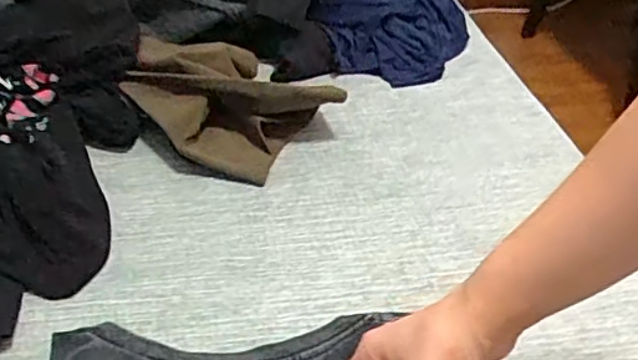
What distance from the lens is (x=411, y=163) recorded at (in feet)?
2.42

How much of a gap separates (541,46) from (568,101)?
0.800 ft

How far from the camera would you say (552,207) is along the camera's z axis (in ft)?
1.28

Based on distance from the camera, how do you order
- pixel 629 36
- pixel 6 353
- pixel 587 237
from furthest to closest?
1. pixel 629 36
2. pixel 6 353
3. pixel 587 237

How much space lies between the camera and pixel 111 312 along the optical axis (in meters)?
0.55

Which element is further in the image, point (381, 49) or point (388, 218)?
point (381, 49)

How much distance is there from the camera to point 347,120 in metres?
0.79

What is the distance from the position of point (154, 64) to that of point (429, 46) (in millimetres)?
353

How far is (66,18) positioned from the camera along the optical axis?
77.5 centimetres

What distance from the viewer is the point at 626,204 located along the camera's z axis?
0.37 meters

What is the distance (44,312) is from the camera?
548 mm

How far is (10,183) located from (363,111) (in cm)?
38.6

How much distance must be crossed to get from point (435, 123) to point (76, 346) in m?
0.47

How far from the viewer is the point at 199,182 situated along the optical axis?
694mm

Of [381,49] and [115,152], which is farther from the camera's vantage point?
[381,49]

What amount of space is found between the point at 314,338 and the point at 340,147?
0.27 m

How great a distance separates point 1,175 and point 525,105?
583 millimetres

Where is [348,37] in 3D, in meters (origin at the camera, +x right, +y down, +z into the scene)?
(0.037, -0.177, 0.874)

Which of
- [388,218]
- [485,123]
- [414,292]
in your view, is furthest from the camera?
[485,123]

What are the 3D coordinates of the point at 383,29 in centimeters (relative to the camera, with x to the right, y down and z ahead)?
(8.1, -18.9, 87.9)

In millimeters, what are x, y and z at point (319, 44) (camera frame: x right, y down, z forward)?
(0, -168, 862)

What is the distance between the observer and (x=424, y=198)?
2.271ft

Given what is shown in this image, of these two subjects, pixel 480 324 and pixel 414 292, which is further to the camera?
pixel 414 292
